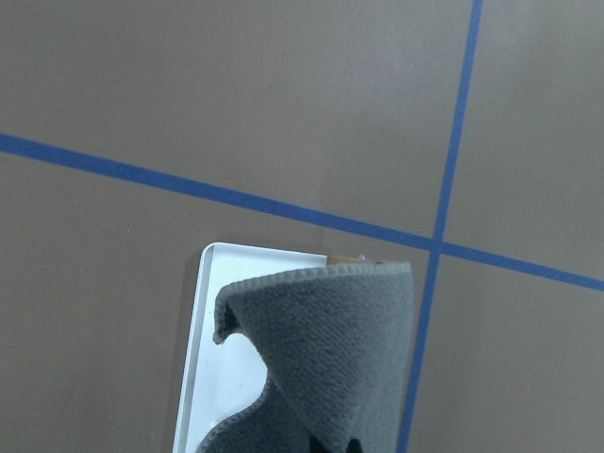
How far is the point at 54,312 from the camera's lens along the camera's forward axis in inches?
9.90

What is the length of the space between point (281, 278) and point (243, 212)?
161 millimetres

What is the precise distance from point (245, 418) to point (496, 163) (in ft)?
1.039

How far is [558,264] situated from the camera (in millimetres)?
411

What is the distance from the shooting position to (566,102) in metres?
0.415

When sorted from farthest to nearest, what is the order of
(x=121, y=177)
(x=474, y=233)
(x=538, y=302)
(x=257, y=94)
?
(x=538, y=302) → (x=474, y=233) → (x=257, y=94) → (x=121, y=177)

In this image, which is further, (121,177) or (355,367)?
(121,177)

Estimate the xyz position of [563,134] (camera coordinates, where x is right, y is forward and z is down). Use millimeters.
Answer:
(247, 414, -89)

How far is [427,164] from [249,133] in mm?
147

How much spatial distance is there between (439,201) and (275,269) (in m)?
0.150

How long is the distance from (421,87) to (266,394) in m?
0.281

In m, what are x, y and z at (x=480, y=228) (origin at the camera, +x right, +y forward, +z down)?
(0.152, 0.374, 0.000)

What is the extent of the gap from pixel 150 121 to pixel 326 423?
0.213 metres

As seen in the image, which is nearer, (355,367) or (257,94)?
(355,367)

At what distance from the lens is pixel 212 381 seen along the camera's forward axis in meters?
0.285

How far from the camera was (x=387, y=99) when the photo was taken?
1.106 feet

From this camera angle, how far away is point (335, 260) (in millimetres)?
320

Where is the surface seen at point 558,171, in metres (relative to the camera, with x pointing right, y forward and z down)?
(0.239, 0.410, -0.054)

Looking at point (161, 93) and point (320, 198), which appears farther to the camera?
point (320, 198)

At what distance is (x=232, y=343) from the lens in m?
0.290

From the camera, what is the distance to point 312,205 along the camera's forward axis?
31.3 centimetres

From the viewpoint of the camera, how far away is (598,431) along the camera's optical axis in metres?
0.437

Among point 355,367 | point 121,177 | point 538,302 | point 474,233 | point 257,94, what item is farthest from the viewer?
point 538,302
